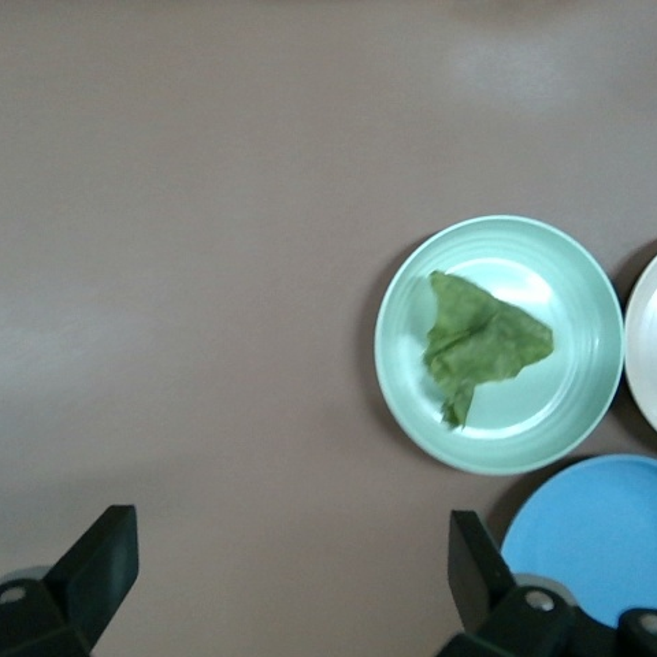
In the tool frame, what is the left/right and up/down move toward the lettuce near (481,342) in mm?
right: 126 / up: 35
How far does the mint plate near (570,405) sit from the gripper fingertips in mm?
326
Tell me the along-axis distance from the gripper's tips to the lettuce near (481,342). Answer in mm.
242
